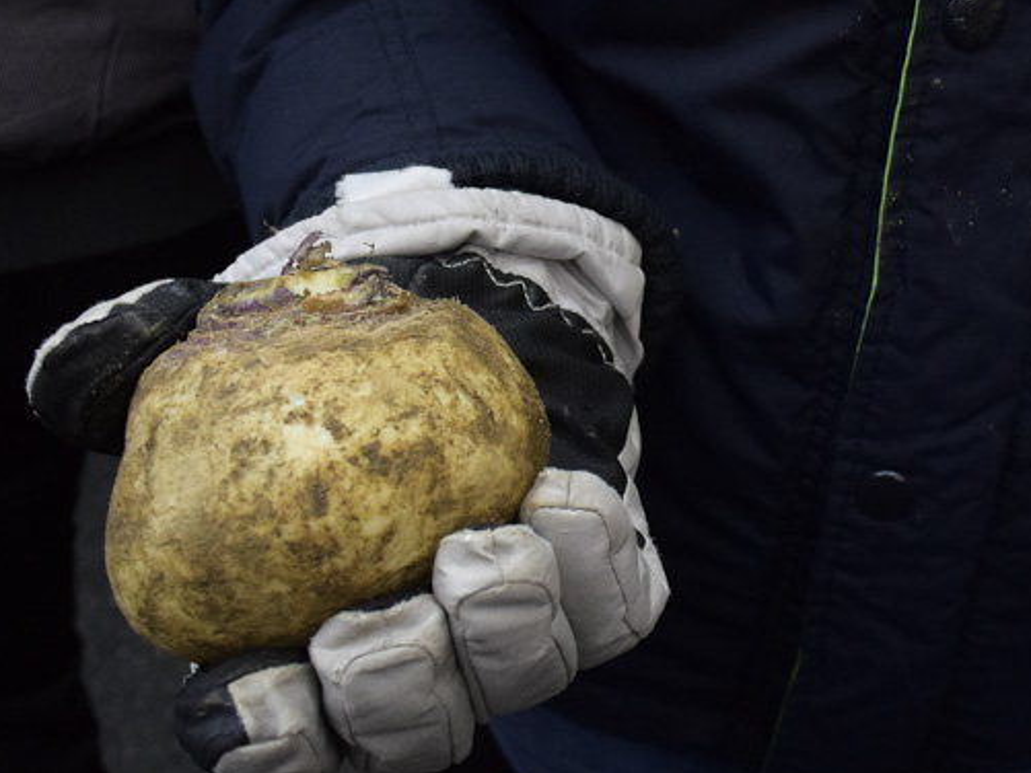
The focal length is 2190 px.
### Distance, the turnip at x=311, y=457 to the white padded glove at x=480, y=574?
About 73 mm

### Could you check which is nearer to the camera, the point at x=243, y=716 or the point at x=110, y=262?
The point at x=243, y=716

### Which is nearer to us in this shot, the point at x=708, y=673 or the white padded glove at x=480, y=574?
The white padded glove at x=480, y=574

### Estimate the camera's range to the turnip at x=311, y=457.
About 620 mm

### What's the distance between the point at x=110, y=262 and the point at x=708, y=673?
About 317 mm

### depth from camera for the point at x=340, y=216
About 630 mm

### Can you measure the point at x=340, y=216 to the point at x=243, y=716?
About 146 mm

